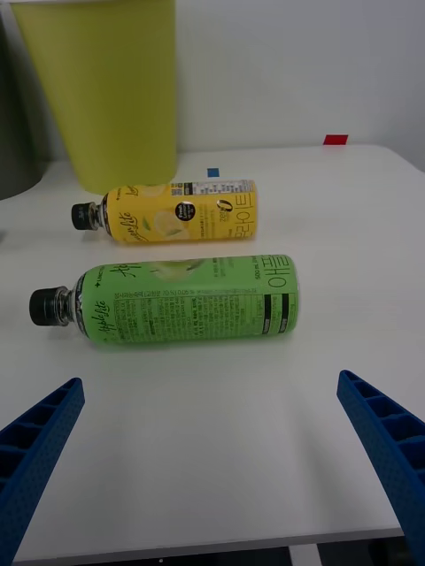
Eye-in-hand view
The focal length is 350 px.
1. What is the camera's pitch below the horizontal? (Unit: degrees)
39
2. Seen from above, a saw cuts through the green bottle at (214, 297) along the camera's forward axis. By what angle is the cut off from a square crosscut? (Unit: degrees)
3
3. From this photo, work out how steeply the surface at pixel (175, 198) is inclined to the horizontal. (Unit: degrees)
36
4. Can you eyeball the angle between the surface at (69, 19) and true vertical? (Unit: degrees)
7
